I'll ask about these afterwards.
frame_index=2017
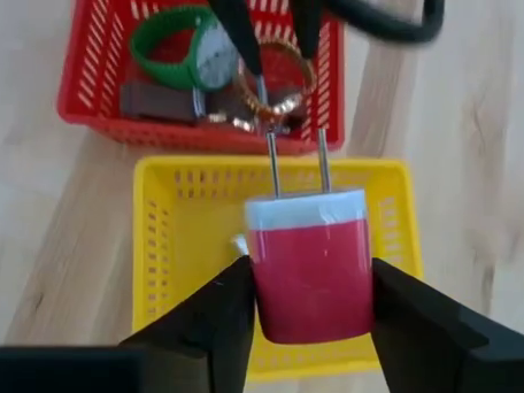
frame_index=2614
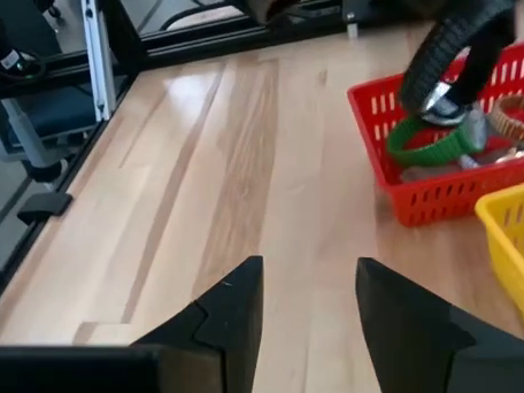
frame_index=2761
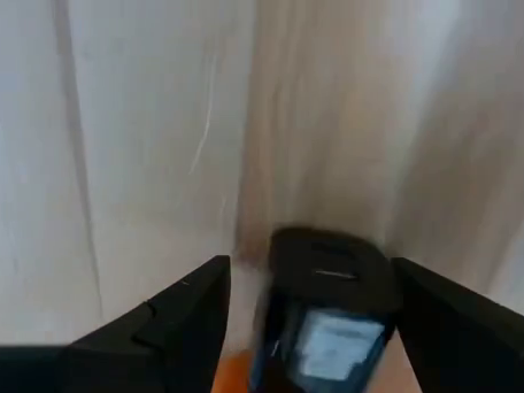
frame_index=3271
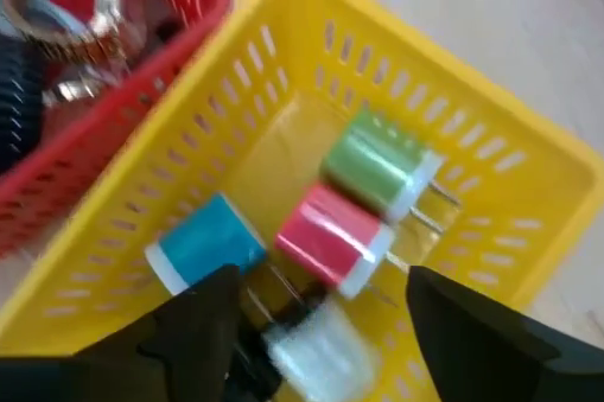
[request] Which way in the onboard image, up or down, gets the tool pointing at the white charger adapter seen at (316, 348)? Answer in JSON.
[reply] {"value": "down"}
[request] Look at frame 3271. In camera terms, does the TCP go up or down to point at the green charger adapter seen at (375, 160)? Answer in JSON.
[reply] {"value": "up"}
